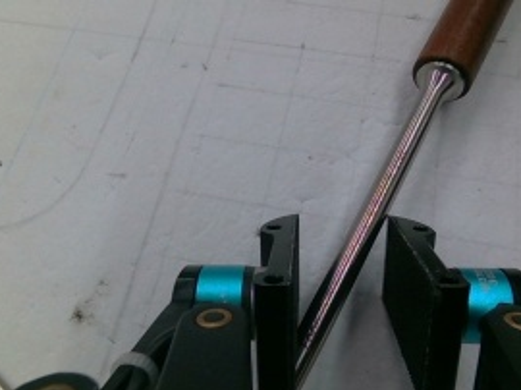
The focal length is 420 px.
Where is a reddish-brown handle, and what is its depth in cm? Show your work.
Location: (458, 45)
Endpoints: (436, 24), (486, 49)
Apparent size = √((486 − 436)² + (49 − 24)²) = 56 px
Physical size ≈ 1.6 cm
Depth = focal length × physical size / apparent size = 420 × 1.6 / 56 = 12.0 cm
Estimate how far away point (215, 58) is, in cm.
14.0
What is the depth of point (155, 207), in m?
0.121
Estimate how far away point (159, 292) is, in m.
0.113
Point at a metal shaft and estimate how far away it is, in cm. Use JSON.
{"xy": [440, 82], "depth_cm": 11.6}
